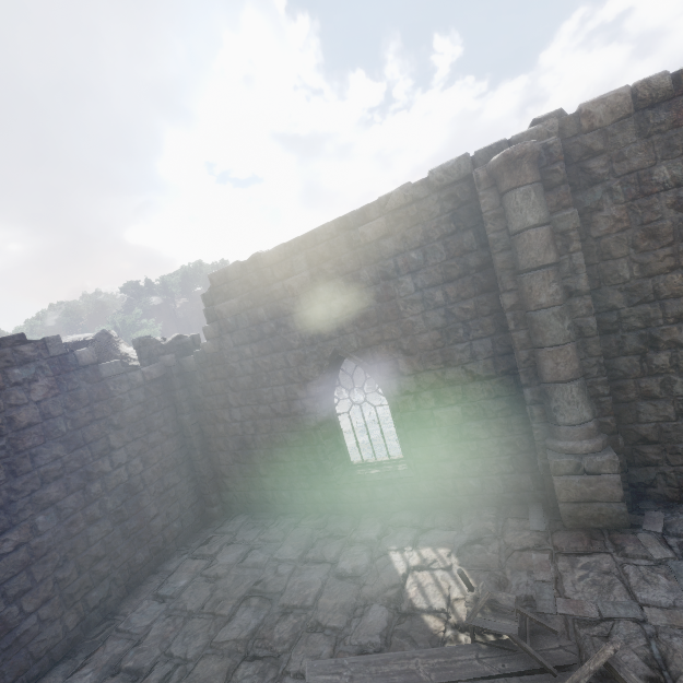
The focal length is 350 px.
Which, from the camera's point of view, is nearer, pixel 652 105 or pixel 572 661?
pixel 572 661

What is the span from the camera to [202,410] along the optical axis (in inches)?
402

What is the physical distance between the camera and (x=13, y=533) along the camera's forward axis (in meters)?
6.62

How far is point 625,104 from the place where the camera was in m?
5.27

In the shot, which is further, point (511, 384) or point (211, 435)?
point (211, 435)

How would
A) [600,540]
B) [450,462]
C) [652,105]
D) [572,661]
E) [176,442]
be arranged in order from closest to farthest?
[572,661]
[652,105]
[600,540]
[450,462]
[176,442]

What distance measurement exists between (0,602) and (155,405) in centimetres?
459

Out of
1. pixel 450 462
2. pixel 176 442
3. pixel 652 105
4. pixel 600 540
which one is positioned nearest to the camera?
pixel 652 105

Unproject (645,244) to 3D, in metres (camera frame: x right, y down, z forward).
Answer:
(4.87, -1.56, 5.63)

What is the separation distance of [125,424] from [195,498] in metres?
3.07

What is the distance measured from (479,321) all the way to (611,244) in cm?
239

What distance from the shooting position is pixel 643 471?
6313 millimetres

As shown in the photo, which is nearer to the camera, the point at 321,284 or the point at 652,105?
the point at 652,105

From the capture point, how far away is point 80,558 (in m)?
7.47

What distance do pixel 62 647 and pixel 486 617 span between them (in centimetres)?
815

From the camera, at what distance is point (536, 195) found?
5.54m

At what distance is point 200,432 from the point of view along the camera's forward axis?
10393mm

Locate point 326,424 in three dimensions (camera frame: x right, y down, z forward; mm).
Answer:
(-384, 2057, 8652)

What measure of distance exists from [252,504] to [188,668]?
14.1 ft

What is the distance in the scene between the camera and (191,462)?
406 inches

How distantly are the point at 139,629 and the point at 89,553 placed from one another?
1.96 metres

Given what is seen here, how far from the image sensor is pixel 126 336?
58172mm

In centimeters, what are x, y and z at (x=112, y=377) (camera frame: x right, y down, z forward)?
(-581, 91, 883)
